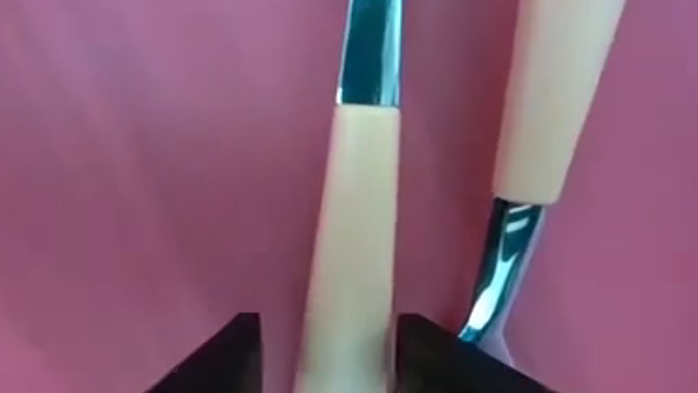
Input: Estimate depth: the surface at 691,49. Give it in inches.
Output: 4.5
Input: Depth of the surface at 259,373 from the viewer in inches?
Output: 3.5
Input: Kindly provide the distance between the surface at 259,373 and the surface at 285,32. Give it in inches.
Output: 2.2
